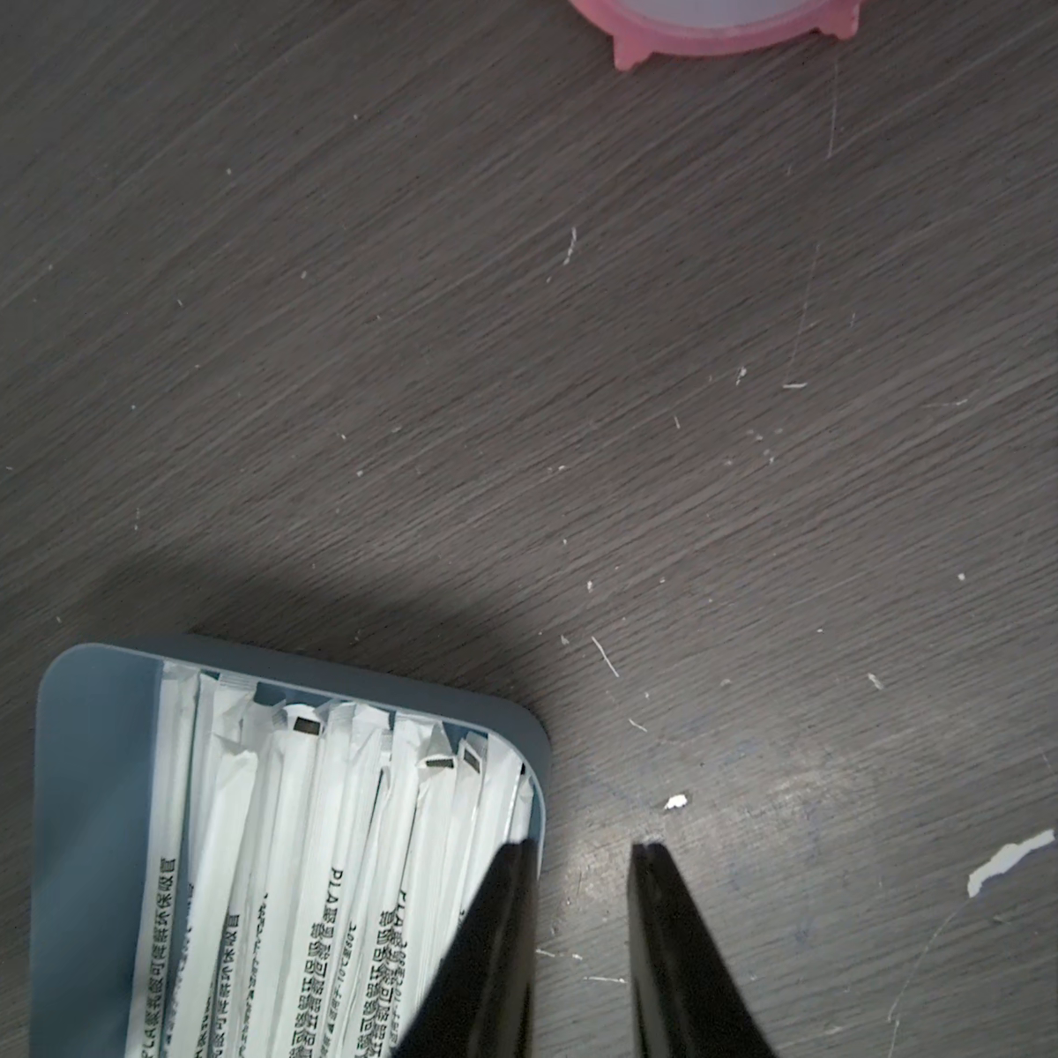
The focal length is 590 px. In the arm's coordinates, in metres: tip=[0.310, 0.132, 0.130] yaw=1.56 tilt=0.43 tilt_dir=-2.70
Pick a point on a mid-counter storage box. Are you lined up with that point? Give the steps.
Mid-counter storage box: pixel (98, 696)
Going straight down, the gripper lands at: (670, 654)
Error right in the picture ≈ -0.204 m
Error up in the picture ≈ -0.016 m
Picture right, in the arm's axes = (cos(yaw), sin(yaw)) = (cos(1.56), sin(1.56)) = (0.011, 1.000)
Picture up, in the arm's axes = (-sin(yaw), cos(yaw)) = (-1.000, 0.011)
Move = error right × picture right + error up × picture up = -0.204 × (0.011, 1.000) + (-0.016) × (-1.000, 0.011) = (0.014, -0.204) m
New position = tip + move = (0.310, 0.132) + (0.014, -0.204) = (0.324, -0.072) m
Length of the move = √(0.014² + (-0.204)²) = 0.204 m
Lined up (within 0.02 m)? 0.204 ≥ 0.02, so no
